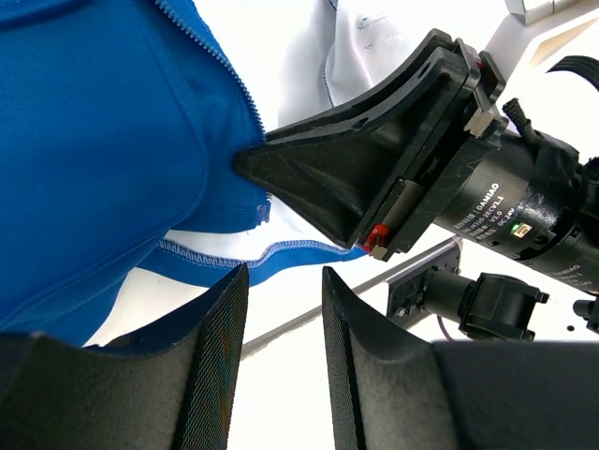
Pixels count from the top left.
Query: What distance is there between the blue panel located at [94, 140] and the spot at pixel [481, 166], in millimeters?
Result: Around 173 millimeters.
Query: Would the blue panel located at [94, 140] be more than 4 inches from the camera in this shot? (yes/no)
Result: Yes.
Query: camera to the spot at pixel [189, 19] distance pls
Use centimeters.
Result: Maybe 16.8 centimeters.
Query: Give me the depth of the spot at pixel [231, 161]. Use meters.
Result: The camera is 0.199 meters from the spot at pixel [231, 161].
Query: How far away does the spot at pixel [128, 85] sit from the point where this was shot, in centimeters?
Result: The camera is 16.9 centimeters from the spot at pixel [128, 85].
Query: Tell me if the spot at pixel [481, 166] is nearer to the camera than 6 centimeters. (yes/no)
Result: No.
